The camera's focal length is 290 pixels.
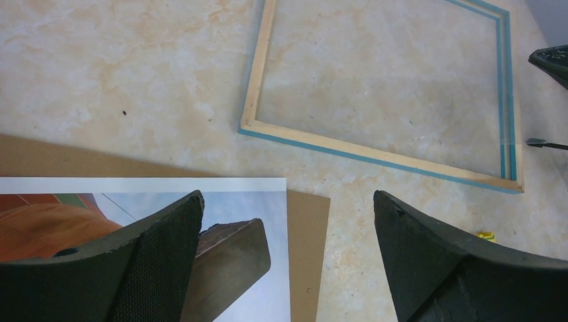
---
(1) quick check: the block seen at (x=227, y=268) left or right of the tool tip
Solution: Left
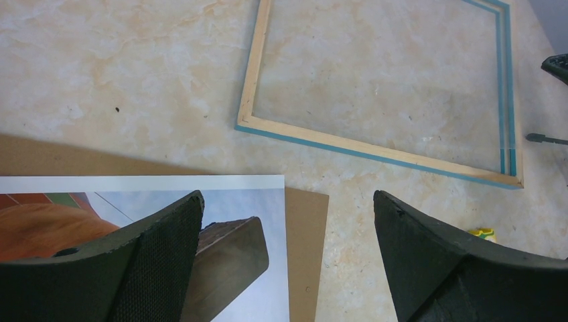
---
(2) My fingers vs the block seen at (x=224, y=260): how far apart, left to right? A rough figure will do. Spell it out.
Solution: Left by sixty-nine millimetres
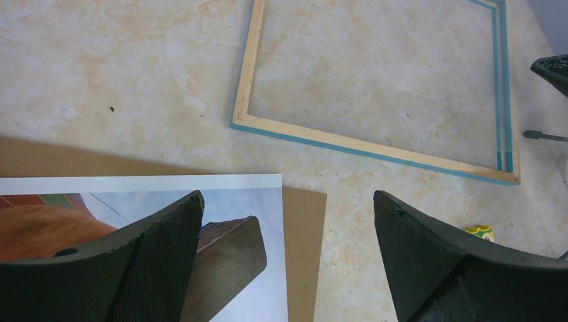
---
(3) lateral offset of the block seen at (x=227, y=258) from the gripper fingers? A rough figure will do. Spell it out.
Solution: Left by sixty-six millimetres
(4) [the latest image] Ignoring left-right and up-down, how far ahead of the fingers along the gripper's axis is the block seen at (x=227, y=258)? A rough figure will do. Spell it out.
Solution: Thirty-nine millimetres
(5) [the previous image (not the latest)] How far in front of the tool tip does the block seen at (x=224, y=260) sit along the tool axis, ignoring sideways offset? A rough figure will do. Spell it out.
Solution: Thirty-seven millimetres
